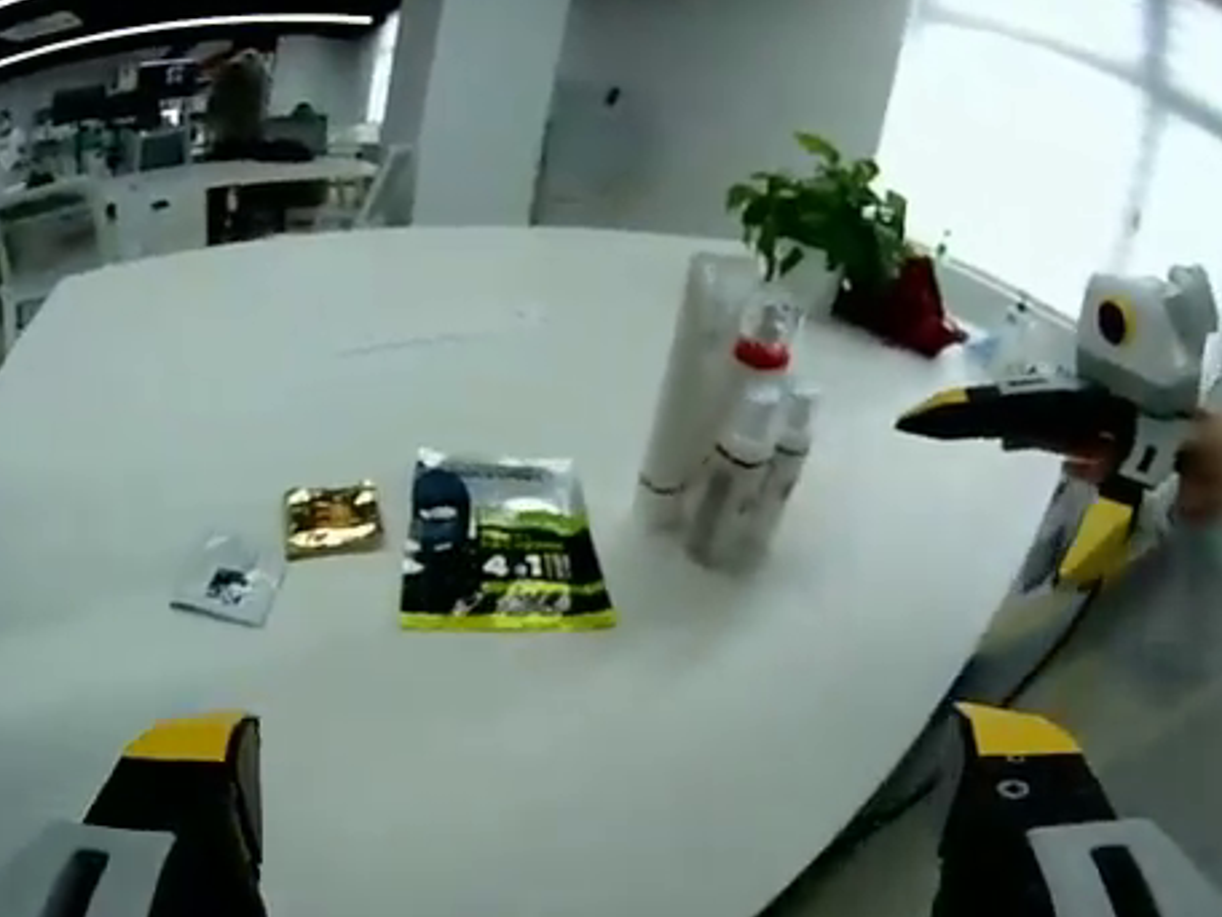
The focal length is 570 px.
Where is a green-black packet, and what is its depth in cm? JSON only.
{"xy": [505, 545], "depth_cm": 34.4}
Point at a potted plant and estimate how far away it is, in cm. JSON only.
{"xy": [840, 221], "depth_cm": 91.0}
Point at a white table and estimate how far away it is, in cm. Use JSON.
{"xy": [261, 382], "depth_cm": 46.1}
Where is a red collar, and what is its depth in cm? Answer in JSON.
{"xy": [759, 355], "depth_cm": 34.9}
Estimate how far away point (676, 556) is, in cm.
37.1
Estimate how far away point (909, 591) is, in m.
0.375
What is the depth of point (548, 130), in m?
3.586
